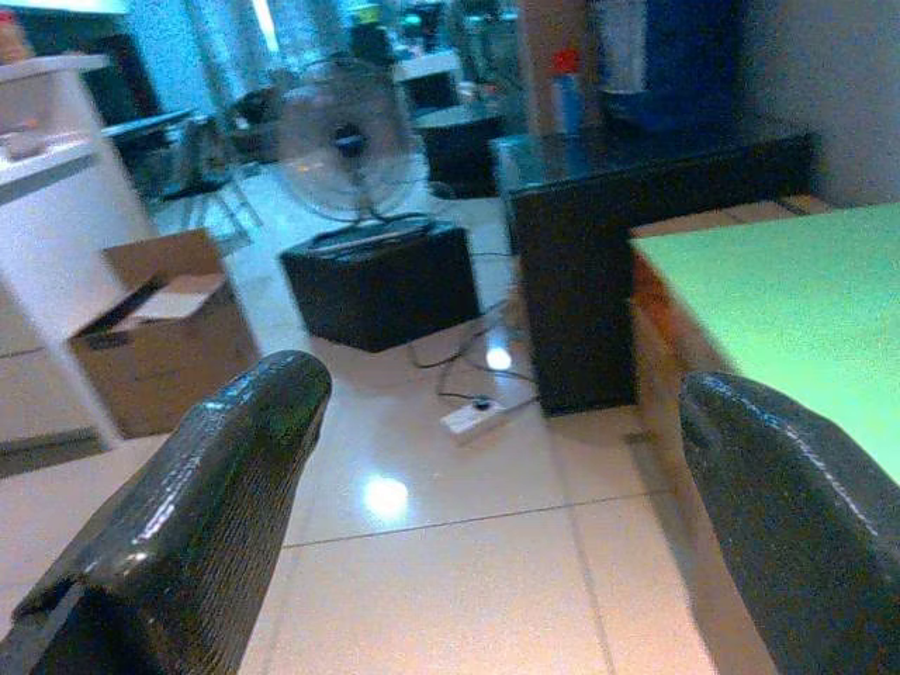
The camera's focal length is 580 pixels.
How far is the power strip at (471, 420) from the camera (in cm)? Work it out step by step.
Physical size ~ 12.8 cm
Opposite edges: (449, 432), (500, 405)
Size in the image = sqrt((500 - 449)**2 + (432 - 405)**2) = 58 px
Depth = focal length * physical size / size in the image = 580 * 12.8 / 58 = 128.0 cm
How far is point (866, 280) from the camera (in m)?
0.566
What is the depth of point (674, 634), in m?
0.849
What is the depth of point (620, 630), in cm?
86.7
